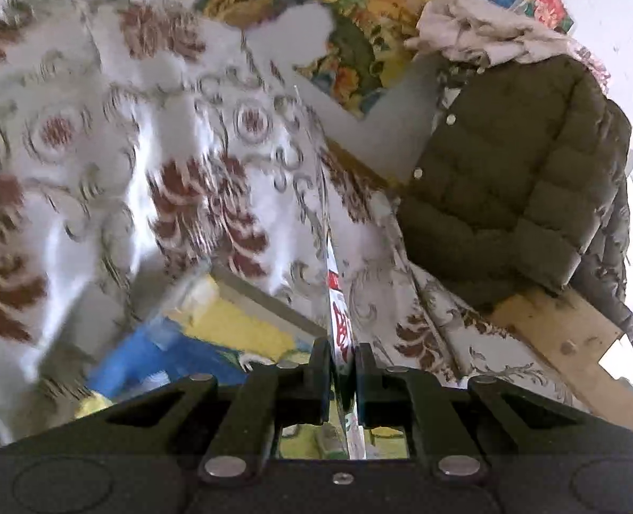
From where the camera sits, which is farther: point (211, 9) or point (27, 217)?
point (211, 9)

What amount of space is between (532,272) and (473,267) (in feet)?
0.426

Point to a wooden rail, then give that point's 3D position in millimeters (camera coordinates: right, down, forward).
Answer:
(567, 341), at (416, 143, 561)

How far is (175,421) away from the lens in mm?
74

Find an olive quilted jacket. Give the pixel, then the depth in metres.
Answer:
[514, 187], 0.693 metres

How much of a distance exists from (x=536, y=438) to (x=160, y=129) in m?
0.439

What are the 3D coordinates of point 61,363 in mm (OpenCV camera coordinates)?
(-160, 66, 205)

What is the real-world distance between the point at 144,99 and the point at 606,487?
485mm

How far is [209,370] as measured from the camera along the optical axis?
0.997ft

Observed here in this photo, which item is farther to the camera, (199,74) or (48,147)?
(199,74)

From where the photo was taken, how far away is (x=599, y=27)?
3.428 feet

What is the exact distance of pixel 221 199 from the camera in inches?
17.15

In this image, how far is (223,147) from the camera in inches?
18.35

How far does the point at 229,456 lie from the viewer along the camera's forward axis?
0.204 ft

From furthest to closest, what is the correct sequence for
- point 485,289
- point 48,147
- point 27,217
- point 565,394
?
point 485,289 > point 565,394 > point 48,147 > point 27,217

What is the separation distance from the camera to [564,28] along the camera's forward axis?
3.332ft

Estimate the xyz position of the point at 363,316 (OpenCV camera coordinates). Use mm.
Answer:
(62, 80, 524)

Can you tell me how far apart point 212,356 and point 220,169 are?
22.5 cm

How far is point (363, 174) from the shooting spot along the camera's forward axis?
39.13 inches
